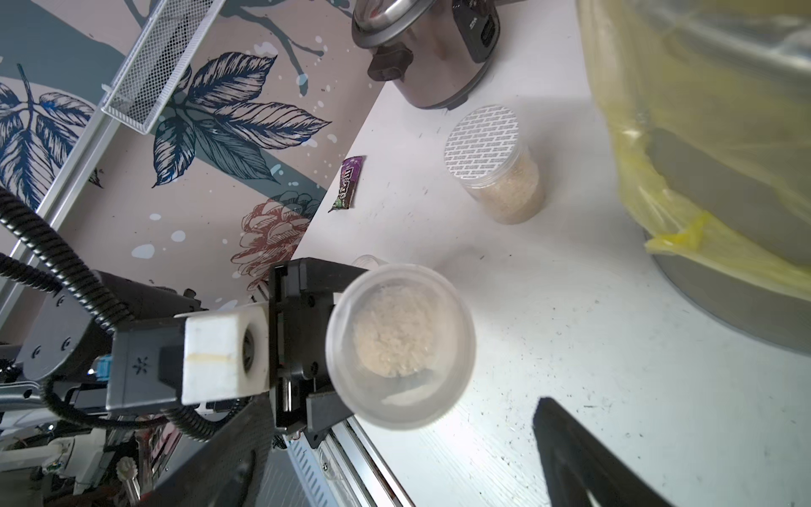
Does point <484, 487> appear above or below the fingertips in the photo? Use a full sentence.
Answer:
Point <484, 487> appears below the fingertips in the photo.
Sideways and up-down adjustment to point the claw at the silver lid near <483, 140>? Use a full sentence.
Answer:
Aligning the claw with the silver lid near <483, 140> in the gripper frame takes 81 millimetres right and 50 millimetres up.
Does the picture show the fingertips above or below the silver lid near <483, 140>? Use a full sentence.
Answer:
In the picture, the fingertips are below the silver lid near <483, 140>.
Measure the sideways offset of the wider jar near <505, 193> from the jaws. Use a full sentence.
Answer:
The left/right displacement of the wider jar near <505, 193> relative to the tool tip is 112 millimetres right.
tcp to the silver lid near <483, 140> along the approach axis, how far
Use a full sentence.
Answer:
Counting only the direction the gripper points, the silver lid near <483, 140> is ahead of the jaw tips by 253 millimetres.
